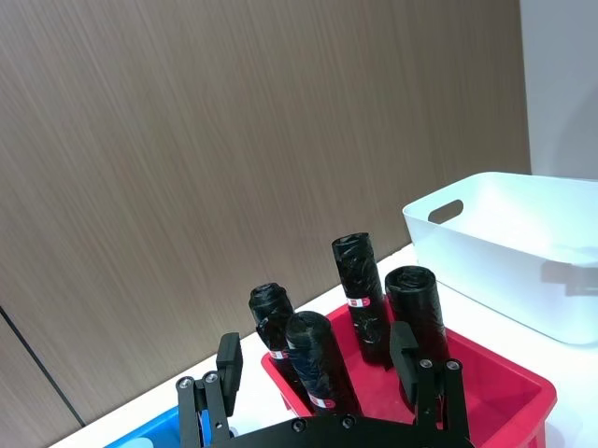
farther of pixel 302,166 and pixel 308,316 ... pixel 302,166
less depth (pixel 136,369 vs pixel 352,210) ... pixel 136,369
pixel 230,33 depth (from camera) (inches) ... 20.2
sensor-to-pixel 564,385 distance (inches) ... 14.4
pixel 386,104 depth value (inches) ... 25.4
pixel 302,166 / pixel 564,385 distance (inches) ... 17.0
